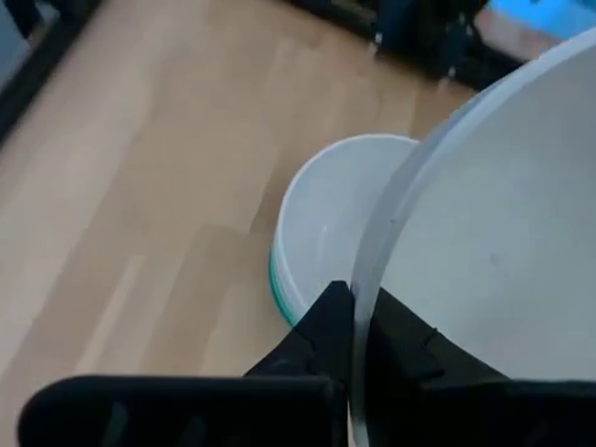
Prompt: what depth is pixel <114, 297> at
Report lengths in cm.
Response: 36.1 centimetres

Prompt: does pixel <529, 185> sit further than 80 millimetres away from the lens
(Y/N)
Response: Y

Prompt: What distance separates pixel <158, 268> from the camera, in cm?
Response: 37.7 centimetres

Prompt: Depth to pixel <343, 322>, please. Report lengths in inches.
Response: 3.0 inches

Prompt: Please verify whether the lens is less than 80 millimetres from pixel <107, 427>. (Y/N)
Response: Y

